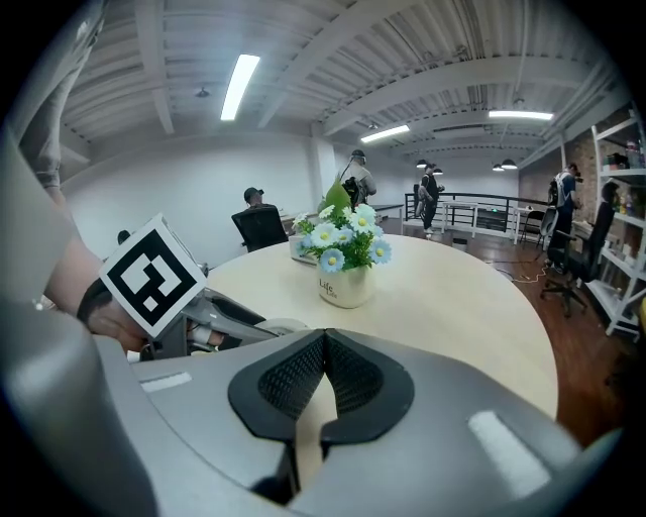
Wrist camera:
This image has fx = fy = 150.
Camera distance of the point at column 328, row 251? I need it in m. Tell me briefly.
0.22 m.
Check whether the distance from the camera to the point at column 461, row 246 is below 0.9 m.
no
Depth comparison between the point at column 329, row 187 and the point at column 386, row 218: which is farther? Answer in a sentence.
The farther one is the point at column 386, row 218.
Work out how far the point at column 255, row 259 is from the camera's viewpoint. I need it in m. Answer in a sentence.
I'd estimate 0.62 m.
